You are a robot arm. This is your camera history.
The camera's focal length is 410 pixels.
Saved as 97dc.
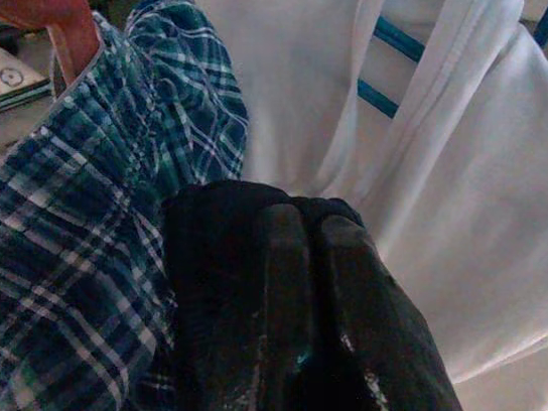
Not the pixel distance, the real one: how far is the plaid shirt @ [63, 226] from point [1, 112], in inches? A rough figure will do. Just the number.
45

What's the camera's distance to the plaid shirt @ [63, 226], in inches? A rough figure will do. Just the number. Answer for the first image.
4

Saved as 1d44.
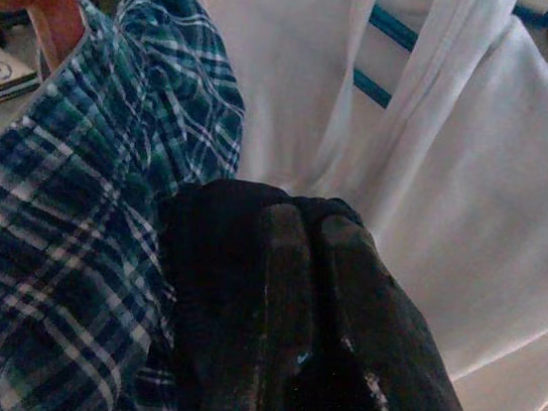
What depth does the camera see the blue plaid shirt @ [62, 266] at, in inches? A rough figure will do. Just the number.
4

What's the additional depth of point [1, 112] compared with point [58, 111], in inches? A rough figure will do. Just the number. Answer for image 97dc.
37

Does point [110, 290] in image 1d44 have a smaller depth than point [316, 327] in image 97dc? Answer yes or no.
No.

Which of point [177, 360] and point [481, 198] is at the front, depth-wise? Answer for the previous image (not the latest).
point [177, 360]

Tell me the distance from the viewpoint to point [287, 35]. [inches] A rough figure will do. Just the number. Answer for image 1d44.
12

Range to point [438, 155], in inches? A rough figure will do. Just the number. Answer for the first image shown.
9

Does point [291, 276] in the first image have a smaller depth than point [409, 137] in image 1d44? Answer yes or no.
Yes.

